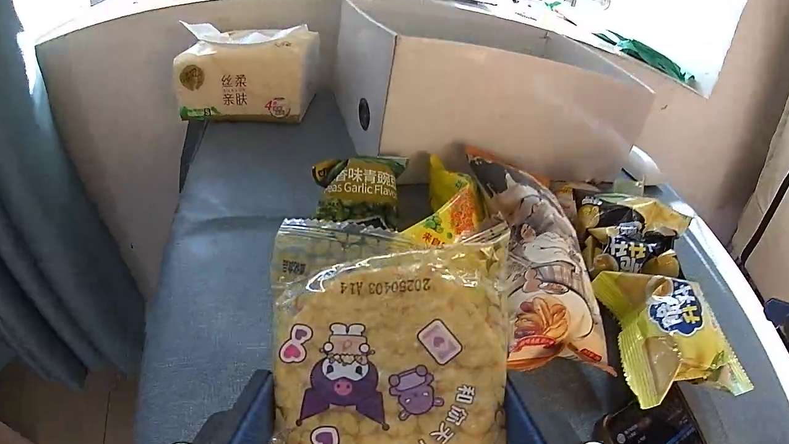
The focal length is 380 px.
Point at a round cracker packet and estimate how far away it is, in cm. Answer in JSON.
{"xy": [390, 348], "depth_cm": 10.8}
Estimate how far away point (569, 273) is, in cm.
18.6
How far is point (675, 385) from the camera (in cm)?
18.6
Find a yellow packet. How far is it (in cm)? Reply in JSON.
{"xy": [672, 337], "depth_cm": 16.5}
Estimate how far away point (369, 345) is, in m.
0.109
